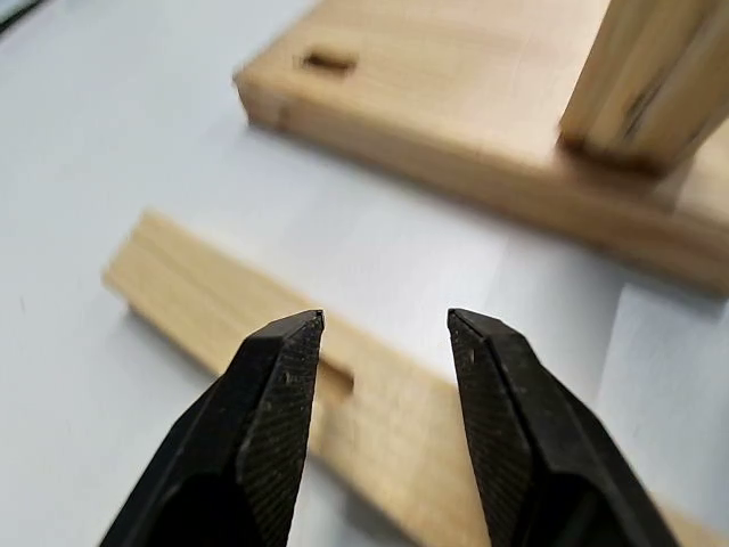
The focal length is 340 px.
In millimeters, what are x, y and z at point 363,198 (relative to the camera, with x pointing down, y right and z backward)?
(-49, -5, -174)

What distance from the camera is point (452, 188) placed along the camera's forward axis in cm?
16.6

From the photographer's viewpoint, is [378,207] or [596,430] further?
[378,207]

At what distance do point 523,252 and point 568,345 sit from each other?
42mm

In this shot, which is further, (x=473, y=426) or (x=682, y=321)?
(x=682, y=321)

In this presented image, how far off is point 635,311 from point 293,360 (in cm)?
12.4

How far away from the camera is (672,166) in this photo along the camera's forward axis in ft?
0.411

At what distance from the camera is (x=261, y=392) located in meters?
0.062

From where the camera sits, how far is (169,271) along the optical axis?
0.155m

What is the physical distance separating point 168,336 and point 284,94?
14.6 centimetres

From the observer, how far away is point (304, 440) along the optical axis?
81 millimetres

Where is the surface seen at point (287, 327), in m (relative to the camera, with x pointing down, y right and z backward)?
(0.008, -0.020, -0.080)

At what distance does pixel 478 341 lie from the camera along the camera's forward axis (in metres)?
0.073

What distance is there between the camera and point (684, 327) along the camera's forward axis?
121 mm

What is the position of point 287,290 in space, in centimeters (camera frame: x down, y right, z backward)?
(-0.2, -3.4, -13.8)

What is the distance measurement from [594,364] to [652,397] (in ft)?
0.061

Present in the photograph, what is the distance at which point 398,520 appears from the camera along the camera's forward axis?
0.302ft

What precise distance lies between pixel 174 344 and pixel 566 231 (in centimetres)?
17.4

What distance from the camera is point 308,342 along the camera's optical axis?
0.280ft

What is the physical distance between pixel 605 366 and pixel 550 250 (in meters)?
0.050

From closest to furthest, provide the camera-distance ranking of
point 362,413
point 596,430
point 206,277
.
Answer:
point 596,430 < point 362,413 < point 206,277

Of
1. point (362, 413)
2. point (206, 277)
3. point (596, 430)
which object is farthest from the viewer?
point (206, 277)

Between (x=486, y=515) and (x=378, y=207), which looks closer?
(x=486, y=515)
